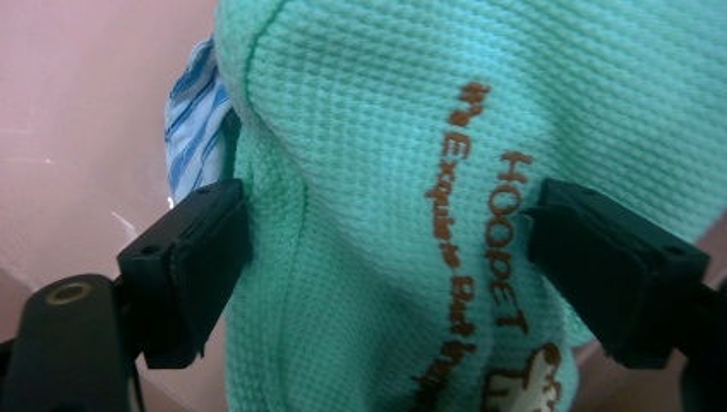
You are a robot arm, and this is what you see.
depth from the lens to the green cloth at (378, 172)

8.6 cm

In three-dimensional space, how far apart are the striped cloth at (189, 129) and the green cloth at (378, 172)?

5.2 cm

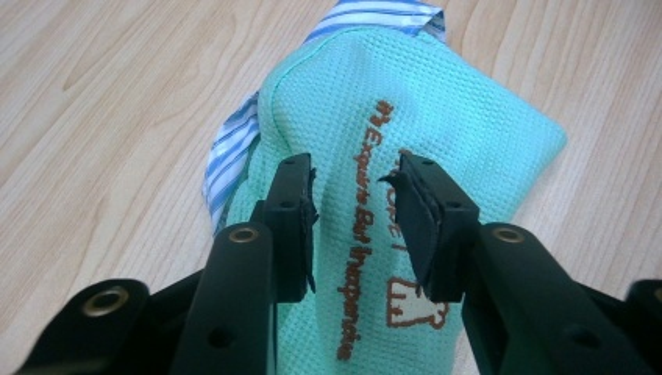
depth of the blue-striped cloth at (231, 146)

15.1 cm

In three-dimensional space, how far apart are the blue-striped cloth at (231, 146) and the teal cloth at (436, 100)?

9.1 cm

